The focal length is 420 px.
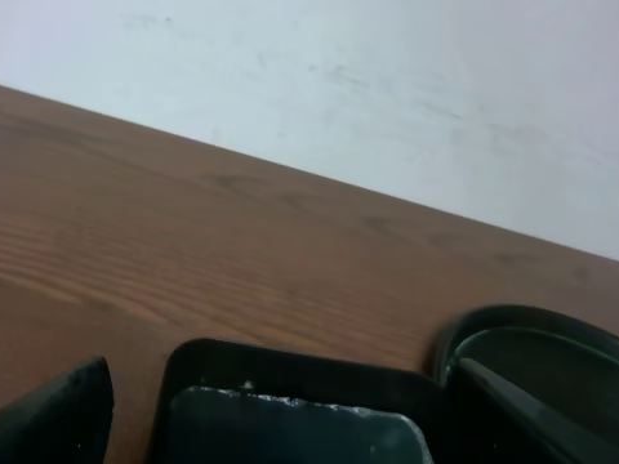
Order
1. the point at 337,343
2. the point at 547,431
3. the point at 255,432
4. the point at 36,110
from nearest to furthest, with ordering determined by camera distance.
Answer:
the point at 547,431 → the point at 255,432 → the point at 337,343 → the point at 36,110

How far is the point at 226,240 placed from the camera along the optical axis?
41.0cm

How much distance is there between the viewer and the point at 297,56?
0.53 meters

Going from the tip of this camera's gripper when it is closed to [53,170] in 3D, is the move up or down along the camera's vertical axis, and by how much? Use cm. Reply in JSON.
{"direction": "up", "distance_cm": 9.7}

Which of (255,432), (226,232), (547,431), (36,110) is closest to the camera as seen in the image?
(547,431)

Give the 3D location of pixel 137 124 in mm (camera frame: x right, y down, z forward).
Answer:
(-239, -149, 564)

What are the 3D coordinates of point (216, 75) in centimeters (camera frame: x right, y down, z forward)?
(-12.2, -20.4, 53.8)

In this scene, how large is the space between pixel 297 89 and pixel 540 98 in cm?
32.7

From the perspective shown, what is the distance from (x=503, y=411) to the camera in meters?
0.07

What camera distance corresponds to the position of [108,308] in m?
0.29

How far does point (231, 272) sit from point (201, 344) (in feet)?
0.43

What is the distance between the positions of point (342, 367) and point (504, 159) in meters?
0.47

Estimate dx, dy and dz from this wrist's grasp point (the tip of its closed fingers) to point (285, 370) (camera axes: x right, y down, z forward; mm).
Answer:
(-8, 54, 171)

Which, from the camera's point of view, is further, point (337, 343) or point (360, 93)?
point (360, 93)

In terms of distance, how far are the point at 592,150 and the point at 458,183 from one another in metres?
0.19

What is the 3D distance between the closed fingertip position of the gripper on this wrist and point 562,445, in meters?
0.06

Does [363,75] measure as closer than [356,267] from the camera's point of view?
No

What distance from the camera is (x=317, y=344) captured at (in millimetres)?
334

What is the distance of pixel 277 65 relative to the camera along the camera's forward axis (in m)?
0.54

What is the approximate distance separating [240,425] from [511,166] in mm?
546

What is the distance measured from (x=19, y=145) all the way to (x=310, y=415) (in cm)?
41.0

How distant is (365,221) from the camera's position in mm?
546

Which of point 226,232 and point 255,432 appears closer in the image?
point 255,432

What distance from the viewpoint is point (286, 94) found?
0.56 m

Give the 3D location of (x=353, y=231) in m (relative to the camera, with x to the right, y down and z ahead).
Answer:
(0.053, -0.001, 0.512)

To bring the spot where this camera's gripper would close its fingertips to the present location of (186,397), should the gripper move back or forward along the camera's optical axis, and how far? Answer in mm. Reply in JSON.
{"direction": "forward", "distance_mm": 158}

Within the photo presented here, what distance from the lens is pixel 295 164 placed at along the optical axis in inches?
23.92
